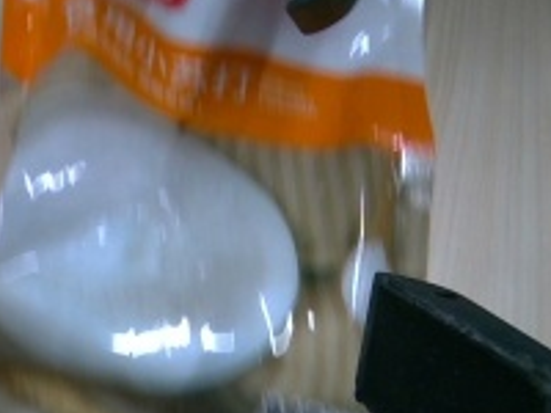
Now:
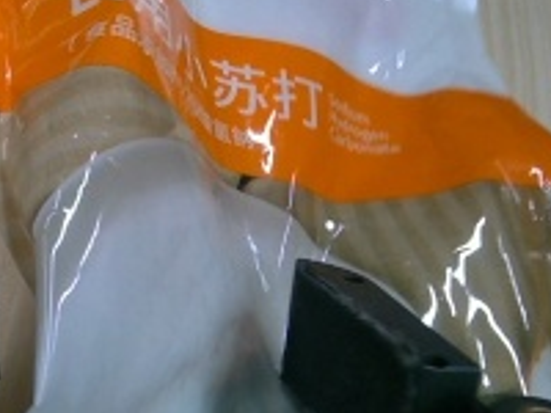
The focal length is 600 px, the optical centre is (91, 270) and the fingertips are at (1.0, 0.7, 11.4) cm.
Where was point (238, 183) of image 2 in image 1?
[178, 128]
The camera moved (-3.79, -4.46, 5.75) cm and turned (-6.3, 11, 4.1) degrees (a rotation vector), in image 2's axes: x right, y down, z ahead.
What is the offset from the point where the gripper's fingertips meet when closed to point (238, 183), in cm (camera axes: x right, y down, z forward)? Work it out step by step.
In image 1: (178, 128)
Lens distortion: small
Without the rotation = (178, 128) rotated by (6.3, -11, -4.1) degrees = (50, 56)
Shift in x = 50 - 238 = -188 px
Pixels from centre = 50 - 91 = -41 px
Depth = (focal length * move right - pixels from centre * move ahead) / shift = (600 * (-3.79) - (-41) * 5.75) / (-188) = (-2274 - (-235.75)) / (-188) = -2038.25 / (-188) = 10.8 cm
Right of the camera = (x - centre x) * depth / focal length = (238 - 91) * 10.8 / 600 = 2.6 cm
Down from the camera = (y - centre y) * depth / focal length = (183 - 270) * 10.8 / 600 = -1.6 cm
From the fingertips = (right, down, depth) - fingertips = (2.6, -1.6, 10.8) - (1.0, 0.7, 11.4) = (1.6, -2.3, -0.6) cm
Is that point where the fingertips would close? no
